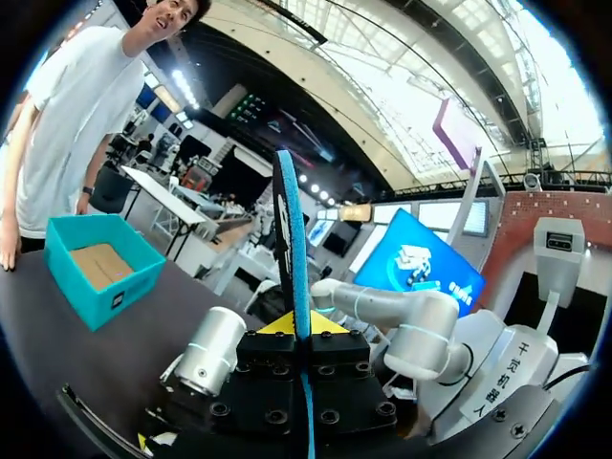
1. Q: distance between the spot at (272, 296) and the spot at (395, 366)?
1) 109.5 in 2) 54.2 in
2) 54.2 in
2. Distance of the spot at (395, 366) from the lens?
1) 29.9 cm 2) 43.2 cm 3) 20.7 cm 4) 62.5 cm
1) 29.9 cm
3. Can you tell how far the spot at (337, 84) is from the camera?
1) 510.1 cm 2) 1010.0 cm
1) 510.1 cm
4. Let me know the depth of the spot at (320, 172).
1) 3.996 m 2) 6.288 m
2) 6.288 m
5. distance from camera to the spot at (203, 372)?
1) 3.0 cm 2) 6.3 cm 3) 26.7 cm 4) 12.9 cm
3) 26.7 cm
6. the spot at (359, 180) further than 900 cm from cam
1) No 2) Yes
1) No
